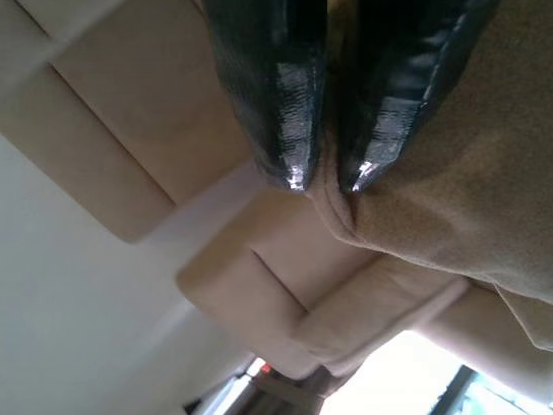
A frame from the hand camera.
> Which is farther from the spot the photo was taken from, the pillow @ (466, 175) or point (111, 122)? Answer in a sentence.
In this photo, of the pillow @ (466, 175) and point (111, 122), the more distant one is point (111, 122).
> Say the depth of point (500, 63). Answer in a sentence.
Seen from the camera, point (500, 63) lies at a depth of 8.3 centimeters.
> Figure out whether point (338, 195) or point (79, 85) is nearer the camera. Answer in a sentence.
Measured from the camera, the closer of point (79, 85) and point (338, 195) is point (338, 195).
> How far away from the viewer does point (262, 268) sit? Answer in a sentence.
From where the picture was taken, point (262, 268) is about 101.6 centimeters away.
> What's the range from the camera to point (133, 41)? Answer in a sentence.
Point (133, 41) appears at a camera distance of 99.2 centimeters.
> Depth estimate for point (469, 196), please. Answer in a sentence.
In this image, the depth of point (469, 196) is roughly 9.9 centimeters.
